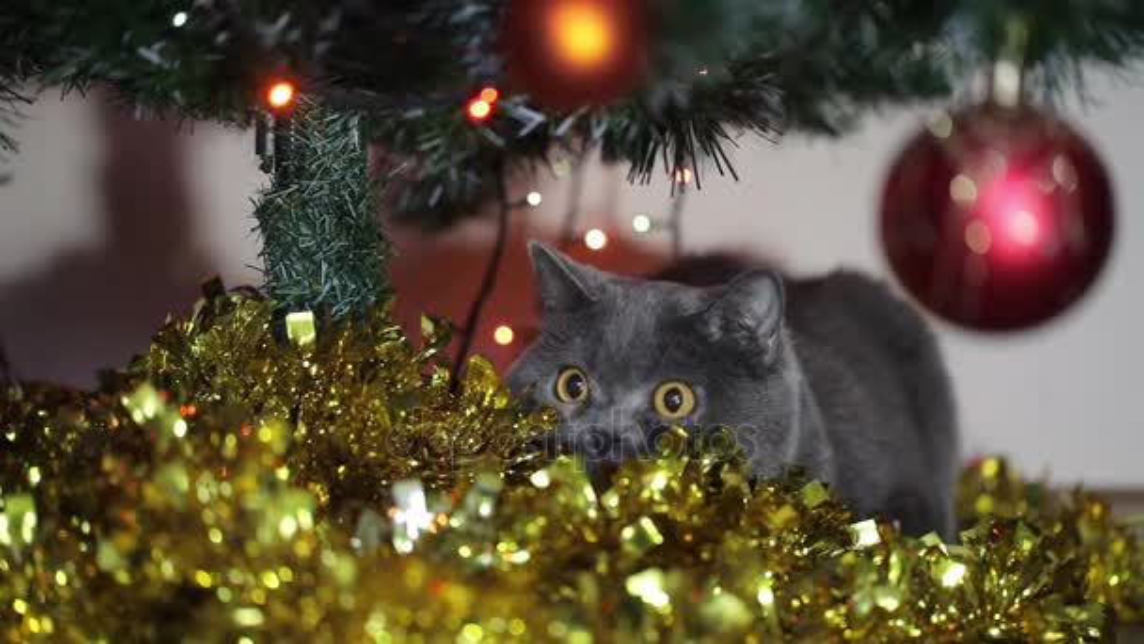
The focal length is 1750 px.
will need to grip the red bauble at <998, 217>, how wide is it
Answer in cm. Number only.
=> 7.9
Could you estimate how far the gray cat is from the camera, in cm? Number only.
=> 69.9
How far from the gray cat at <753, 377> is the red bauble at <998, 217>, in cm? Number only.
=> 13.2
